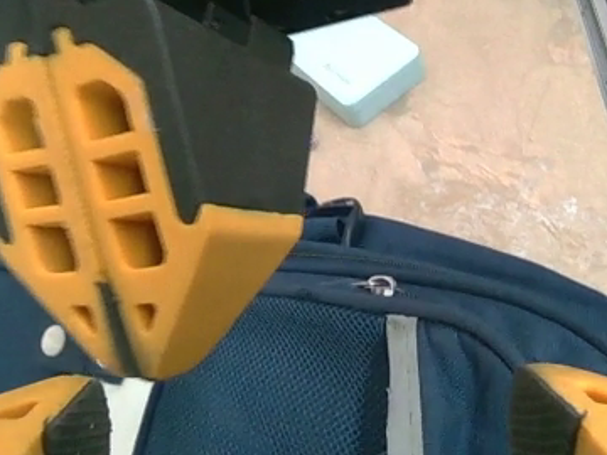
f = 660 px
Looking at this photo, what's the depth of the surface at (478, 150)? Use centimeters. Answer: 40 centimeters.
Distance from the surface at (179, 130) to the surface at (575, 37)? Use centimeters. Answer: 39 centimeters.
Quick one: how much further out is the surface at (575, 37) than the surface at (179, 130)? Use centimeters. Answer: 31 centimeters.
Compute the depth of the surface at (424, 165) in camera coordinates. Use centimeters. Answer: 40 centimeters.
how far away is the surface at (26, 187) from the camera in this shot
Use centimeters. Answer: 11 centimeters.
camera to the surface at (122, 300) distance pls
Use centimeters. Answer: 11 centimeters.
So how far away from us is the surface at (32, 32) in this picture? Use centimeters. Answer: 11 centimeters.
